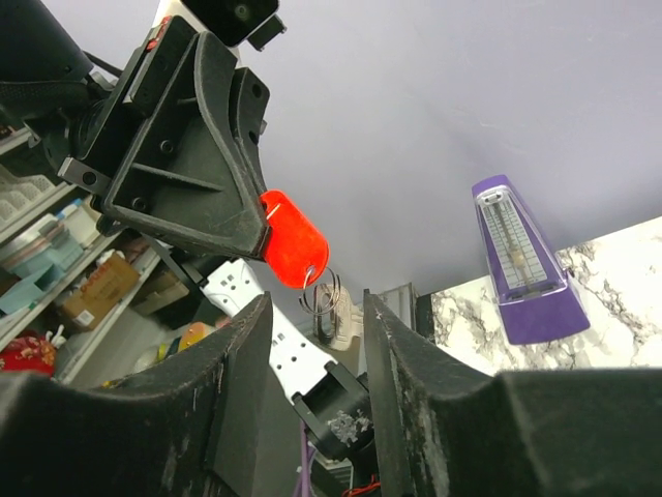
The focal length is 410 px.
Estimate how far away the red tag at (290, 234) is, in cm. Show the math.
Real span: about 2.2 cm
Edge pixels: (264, 260), (308, 219)
Span in pixels = sqrt((308 - 264)^2 + (260 - 219)^2) = 60 px
Depth = focal length * real span / span in pixels = 410 * 2.2 / 60 = 15.0 cm
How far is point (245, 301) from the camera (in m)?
0.481
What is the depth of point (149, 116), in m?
0.187
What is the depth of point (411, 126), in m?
0.540
